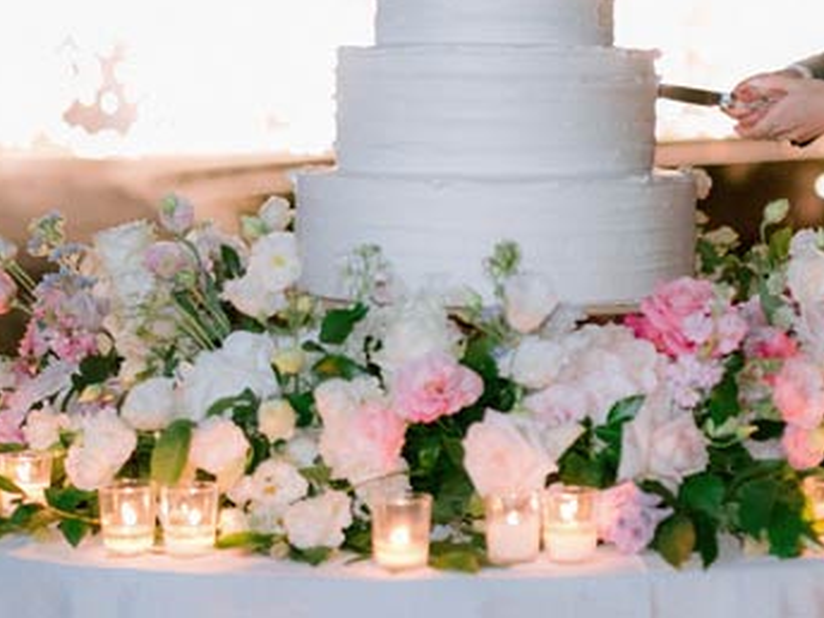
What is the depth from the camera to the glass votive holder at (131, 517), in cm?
234.8
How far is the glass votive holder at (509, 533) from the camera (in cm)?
230.9
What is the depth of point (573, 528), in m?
2.32
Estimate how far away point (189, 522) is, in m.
2.34
